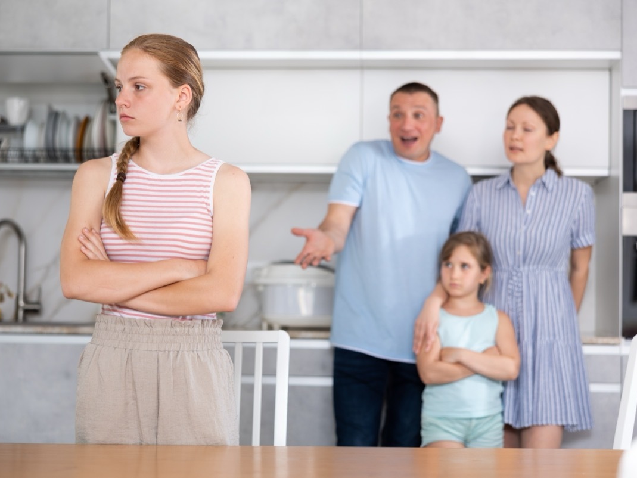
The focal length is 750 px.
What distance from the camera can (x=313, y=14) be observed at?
258cm

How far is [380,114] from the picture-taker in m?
2.66

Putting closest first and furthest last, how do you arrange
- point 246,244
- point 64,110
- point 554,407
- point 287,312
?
point 246,244, point 554,407, point 287,312, point 64,110

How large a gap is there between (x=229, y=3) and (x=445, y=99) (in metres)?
0.83

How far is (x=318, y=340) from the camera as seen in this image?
2.37m

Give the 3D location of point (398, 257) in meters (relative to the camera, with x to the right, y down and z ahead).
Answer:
(0.24, 0.06, 2.26)

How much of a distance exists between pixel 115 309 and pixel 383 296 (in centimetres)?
117

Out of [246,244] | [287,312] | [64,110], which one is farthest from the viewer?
[64,110]

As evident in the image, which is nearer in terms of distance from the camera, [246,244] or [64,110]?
[246,244]

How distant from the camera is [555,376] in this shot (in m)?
2.10

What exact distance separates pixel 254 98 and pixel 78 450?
6.40ft

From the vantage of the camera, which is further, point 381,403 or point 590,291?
point 590,291

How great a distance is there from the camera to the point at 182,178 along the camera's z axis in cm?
120

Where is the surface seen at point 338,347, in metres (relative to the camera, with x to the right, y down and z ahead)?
(0.06, 0.33, 2.27)

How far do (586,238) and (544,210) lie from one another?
0.18m

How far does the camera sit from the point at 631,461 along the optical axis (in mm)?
914

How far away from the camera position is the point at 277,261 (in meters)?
2.92

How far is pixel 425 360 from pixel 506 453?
44.2 inches

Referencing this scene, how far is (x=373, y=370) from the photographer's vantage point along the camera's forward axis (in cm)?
222

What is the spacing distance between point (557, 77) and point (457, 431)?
1360 mm

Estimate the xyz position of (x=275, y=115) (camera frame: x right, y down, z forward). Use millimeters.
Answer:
(-154, -444, 2677)

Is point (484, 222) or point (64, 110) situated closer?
point (484, 222)

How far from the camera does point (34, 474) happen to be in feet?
2.50
